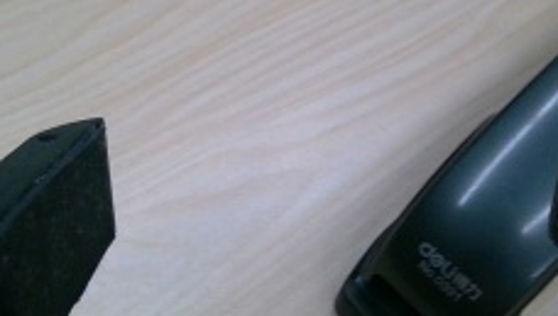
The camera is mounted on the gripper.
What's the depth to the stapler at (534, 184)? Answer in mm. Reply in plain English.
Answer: From the viewpoint of this photo, the stapler at (534, 184) is 148 mm away.
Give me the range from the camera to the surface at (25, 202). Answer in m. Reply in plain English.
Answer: From the viewpoint of this photo, the surface at (25, 202) is 0.073 m away.
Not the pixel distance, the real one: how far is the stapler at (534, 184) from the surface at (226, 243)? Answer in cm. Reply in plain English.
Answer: A straight line from the stapler at (534, 184) to the surface at (226, 243) would be 11.1 cm long.
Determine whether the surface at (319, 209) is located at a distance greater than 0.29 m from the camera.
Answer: No.
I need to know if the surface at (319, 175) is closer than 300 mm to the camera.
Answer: Yes.
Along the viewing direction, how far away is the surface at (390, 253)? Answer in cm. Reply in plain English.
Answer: The range from the camera to the surface at (390, 253) is 15.9 cm.
